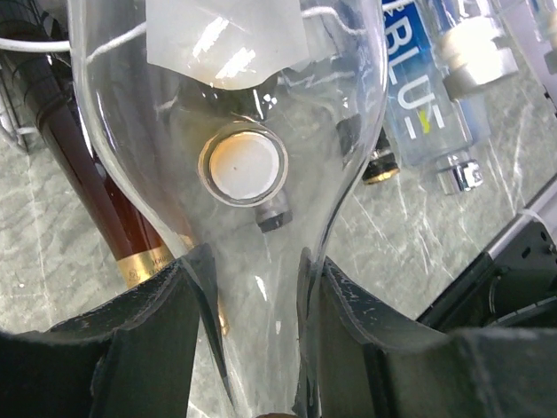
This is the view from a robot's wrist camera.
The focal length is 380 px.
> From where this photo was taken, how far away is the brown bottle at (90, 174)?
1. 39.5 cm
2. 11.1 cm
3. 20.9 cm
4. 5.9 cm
3
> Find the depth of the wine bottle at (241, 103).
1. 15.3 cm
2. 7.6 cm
1
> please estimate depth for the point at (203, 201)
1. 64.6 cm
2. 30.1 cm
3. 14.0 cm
3
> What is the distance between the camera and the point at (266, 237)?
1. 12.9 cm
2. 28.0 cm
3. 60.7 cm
1
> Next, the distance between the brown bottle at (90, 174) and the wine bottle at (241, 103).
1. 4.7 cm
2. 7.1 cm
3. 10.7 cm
3
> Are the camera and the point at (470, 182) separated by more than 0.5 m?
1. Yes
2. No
2
